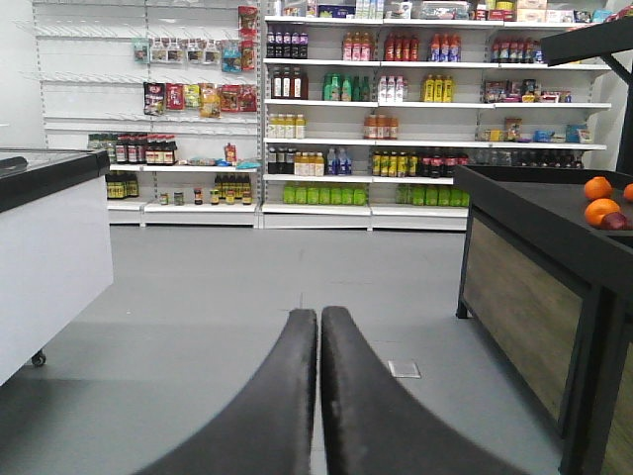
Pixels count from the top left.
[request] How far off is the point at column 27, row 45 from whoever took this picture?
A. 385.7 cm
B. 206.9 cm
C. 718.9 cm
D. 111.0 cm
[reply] A.
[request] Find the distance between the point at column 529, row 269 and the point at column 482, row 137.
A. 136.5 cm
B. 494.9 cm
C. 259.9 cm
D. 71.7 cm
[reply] C.
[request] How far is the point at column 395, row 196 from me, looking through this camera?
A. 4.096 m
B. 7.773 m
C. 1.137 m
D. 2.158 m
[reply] A.
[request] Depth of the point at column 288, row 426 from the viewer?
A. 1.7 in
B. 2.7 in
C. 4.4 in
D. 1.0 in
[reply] B.
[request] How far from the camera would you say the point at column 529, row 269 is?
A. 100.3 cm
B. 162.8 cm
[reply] B.
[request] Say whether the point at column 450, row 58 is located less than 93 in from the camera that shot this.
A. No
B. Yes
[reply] A.
